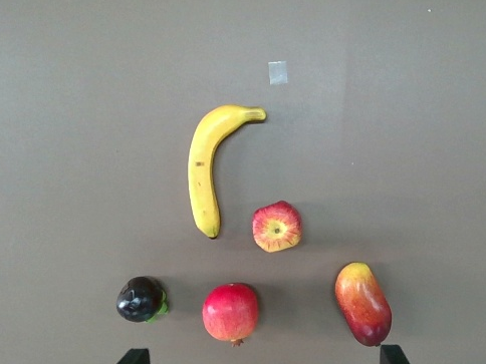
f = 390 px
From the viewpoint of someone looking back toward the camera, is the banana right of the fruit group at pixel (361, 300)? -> Yes
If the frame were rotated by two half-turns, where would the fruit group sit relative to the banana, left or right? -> Right
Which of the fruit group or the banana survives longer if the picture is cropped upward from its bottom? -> The banana
